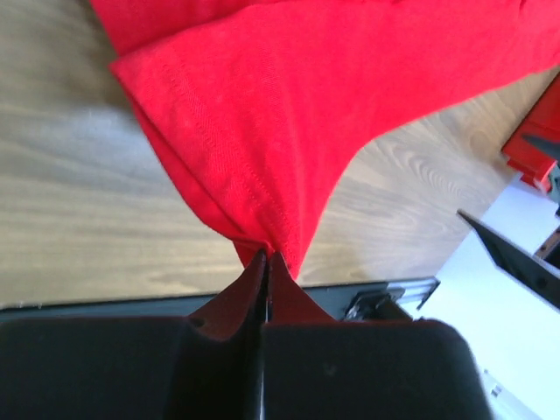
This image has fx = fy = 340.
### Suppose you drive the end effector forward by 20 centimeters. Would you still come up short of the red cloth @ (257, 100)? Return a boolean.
False

